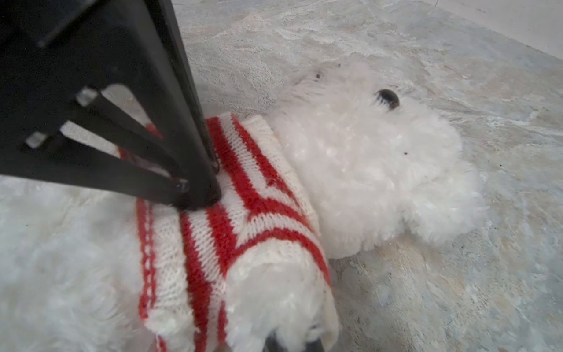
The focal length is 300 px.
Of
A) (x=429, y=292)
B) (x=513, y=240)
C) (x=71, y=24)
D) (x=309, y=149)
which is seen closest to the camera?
(x=71, y=24)

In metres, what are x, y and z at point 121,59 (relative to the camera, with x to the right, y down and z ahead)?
(-0.043, -0.029, 0.079)

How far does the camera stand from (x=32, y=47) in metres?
0.07

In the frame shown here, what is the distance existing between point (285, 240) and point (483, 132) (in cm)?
30.1

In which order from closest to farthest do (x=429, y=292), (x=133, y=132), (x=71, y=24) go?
(x=71, y=24), (x=133, y=132), (x=429, y=292)

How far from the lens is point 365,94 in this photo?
0.17 m

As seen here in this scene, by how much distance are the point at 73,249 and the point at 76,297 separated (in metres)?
0.02

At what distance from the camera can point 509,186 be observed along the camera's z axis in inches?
10.40

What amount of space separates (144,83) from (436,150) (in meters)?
0.14

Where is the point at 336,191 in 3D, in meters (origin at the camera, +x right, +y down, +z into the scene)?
(0.028, 0.008, 0.152)

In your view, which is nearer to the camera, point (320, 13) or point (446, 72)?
point (446, 72)

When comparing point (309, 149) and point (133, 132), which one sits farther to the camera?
point (309, 149)

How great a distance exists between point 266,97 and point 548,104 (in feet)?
1.11

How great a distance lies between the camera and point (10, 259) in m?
0.11

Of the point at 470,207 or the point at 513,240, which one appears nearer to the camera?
the point at 470,207

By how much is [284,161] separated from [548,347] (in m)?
0.20

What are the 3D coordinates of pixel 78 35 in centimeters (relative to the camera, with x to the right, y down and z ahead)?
(-5.0, -3.2, 7.3)

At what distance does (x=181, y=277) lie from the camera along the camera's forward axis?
0.11 metres

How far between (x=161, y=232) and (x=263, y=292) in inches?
2.16

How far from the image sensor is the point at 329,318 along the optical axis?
0.09 meters

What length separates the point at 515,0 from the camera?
18.02 inches

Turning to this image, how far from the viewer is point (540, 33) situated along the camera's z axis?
45.3cm

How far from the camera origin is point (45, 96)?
8.0cm
